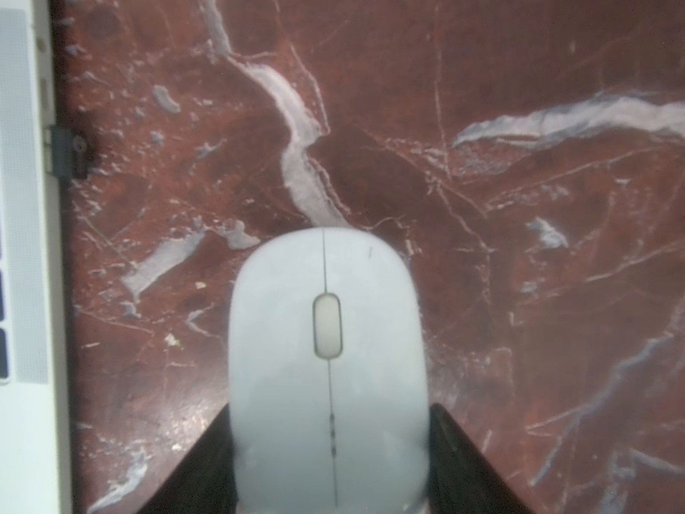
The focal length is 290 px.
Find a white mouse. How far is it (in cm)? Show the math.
Pixel: (331, 418)
Edges: (229, 374), (425, 369)
Apparent size = √((425 − 229)² + (374 − 369)²) = 196 px
Actual size ≈ 5.4 cm
Depth = focal length × actual size ÷ apparent size = 290 × 5.4 ÷ 196 = 8.0 cm
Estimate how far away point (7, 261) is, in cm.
9.0
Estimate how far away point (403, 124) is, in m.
0.095
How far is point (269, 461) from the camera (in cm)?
7.4
